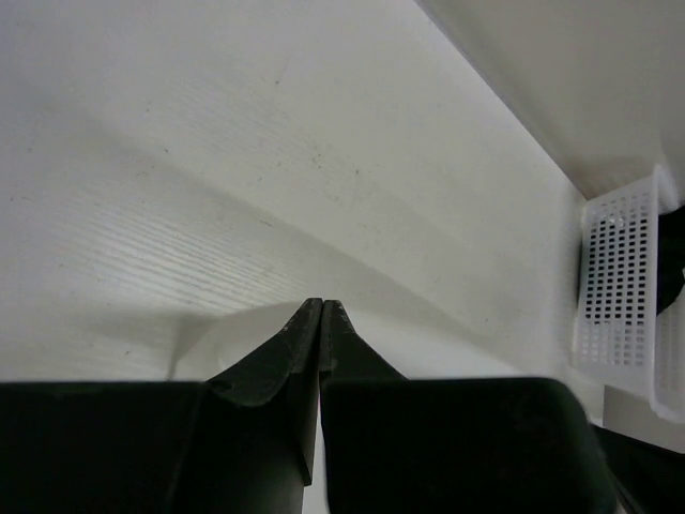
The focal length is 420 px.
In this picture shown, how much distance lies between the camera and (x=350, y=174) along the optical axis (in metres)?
0.332

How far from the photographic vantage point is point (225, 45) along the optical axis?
0.264 metres

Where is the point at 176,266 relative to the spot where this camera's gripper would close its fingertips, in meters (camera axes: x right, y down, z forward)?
(-0.086, -0.015, 0.089)

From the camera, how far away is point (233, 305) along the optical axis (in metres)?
0.261

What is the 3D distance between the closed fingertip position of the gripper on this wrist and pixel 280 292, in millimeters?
138

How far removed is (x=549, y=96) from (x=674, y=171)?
0.260 meters

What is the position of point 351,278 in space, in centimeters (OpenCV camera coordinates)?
(1.3, 1.2, 32.7)

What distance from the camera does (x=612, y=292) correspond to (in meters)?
0.584

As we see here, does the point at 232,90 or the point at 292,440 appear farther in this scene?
the point at 232,90

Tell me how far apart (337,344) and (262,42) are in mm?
255

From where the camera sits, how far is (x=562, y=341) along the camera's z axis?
0.590m

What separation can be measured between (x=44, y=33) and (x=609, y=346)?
673mm

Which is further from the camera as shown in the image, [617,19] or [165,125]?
[617,19]

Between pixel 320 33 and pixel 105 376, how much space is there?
0.277 metres

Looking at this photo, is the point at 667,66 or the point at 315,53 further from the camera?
the point at 667,66

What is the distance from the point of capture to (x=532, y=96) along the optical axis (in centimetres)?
52.5

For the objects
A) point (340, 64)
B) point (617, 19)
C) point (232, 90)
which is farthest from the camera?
point (617, 19)

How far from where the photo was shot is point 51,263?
0.199 metres

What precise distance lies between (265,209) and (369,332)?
0.432 feet

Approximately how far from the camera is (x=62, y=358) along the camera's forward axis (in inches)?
7.89

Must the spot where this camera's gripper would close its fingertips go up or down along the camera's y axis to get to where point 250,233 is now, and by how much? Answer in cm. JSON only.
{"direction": "up", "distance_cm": 3.5}

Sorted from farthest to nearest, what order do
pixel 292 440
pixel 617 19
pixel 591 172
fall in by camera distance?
1. pixel 591 172
2. pixel 617 19
3. pixel 292 440

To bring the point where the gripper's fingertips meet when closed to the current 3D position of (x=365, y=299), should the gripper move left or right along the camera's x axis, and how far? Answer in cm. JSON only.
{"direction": "right", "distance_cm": 3.0}

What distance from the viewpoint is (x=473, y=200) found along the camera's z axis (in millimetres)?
451

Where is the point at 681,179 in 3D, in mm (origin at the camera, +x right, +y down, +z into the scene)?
(526, -127, 627)

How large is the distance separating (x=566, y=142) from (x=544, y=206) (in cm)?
10.6

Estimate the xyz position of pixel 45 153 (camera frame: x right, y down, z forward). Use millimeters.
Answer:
(-140, -53, 199)
